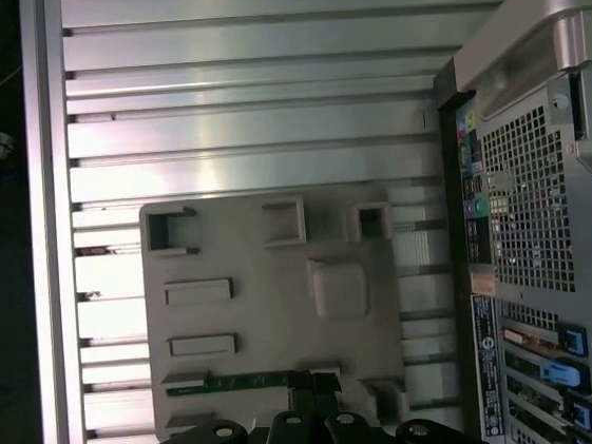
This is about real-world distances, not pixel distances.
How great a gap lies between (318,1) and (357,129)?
12.3cm

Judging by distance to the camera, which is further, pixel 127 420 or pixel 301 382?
pixel 127 420

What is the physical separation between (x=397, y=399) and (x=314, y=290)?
0.559 ft

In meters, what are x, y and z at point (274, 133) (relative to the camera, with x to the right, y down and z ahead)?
(-0.019, -0.079, 0.375)

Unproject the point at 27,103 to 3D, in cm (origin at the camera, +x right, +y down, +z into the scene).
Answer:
(-23.9, -10.5, 36.5)

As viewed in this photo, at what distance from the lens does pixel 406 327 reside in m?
0.37

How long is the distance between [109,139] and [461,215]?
0.32 metres

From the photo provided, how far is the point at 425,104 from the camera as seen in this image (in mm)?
382

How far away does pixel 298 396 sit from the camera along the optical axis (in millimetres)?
140

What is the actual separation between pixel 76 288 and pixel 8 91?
1119 millimetres

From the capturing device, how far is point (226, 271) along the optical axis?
1.173 ft

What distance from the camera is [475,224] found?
0.34m

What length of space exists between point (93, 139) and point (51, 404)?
0.23 meters

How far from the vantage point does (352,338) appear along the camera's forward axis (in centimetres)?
36.1

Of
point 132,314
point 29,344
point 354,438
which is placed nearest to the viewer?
point 354,438

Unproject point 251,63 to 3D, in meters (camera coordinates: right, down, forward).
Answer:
(-0.040, -0.143, 0.378)

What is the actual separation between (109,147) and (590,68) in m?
0.35

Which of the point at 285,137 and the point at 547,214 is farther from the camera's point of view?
the point at 285,137

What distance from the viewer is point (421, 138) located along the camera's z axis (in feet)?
1.25

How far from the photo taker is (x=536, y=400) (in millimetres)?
302

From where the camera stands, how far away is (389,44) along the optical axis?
1.257 ft

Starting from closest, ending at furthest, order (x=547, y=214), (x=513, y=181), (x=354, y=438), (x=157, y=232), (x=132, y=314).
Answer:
1. (x=354, y=438)
2. (x=547, y=214)
3. (x=513, y=181)
4. (x=157, y=232)
5. (x=132, y=314)
